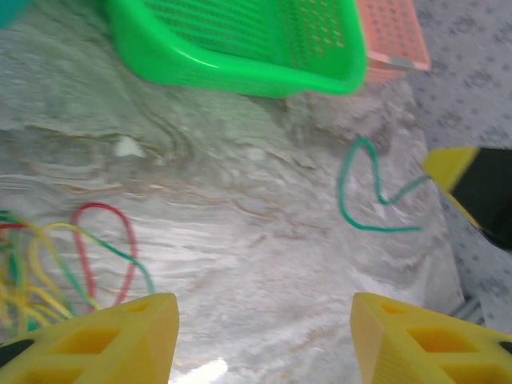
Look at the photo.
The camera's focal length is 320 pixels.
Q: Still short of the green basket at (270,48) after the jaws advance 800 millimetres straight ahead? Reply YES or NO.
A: NO
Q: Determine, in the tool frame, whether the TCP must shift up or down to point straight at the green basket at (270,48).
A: up
